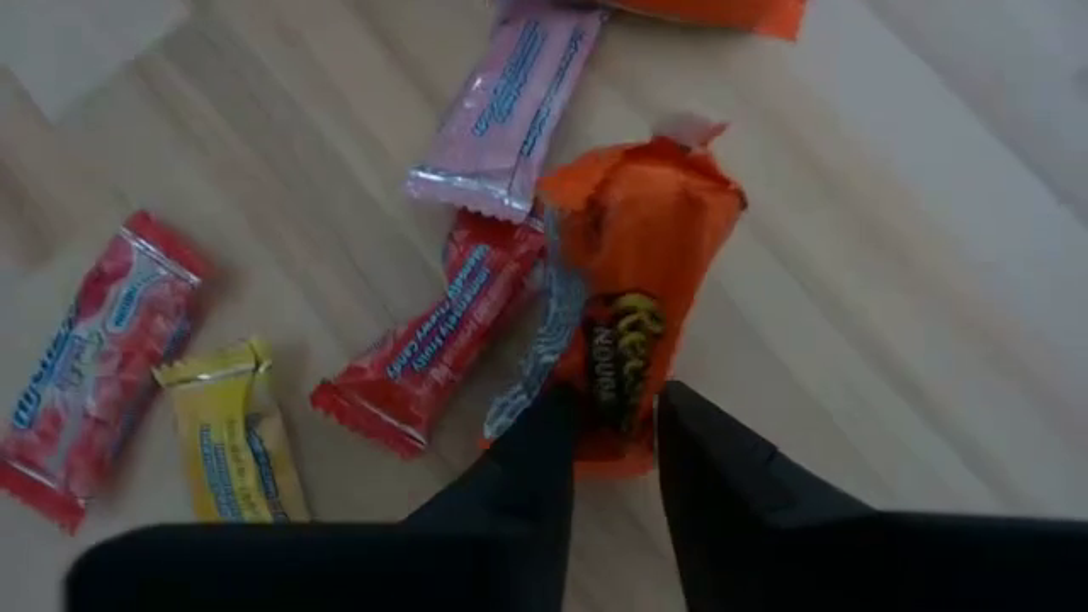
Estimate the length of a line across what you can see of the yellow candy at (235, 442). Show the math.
Actual span: about 2.0 cm
Endpoints: (184, 457), (282, 429)
Apparent span = sqrt((282 - 184)^2 + (457 - 429)^2) = 102 px
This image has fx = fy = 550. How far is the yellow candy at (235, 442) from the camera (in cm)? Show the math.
Distance from the camera = focal length * actual span / apparent span = 550 * 2.0 / 102 = 10.8 cm
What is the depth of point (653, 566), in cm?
11.5
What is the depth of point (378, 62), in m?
0.12
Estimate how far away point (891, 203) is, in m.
0.12
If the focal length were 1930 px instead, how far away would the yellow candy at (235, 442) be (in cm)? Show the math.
Distance from the camera = focal length * actual span / apparent span = 1930 * 2.0 / 102 = 37.8 cm
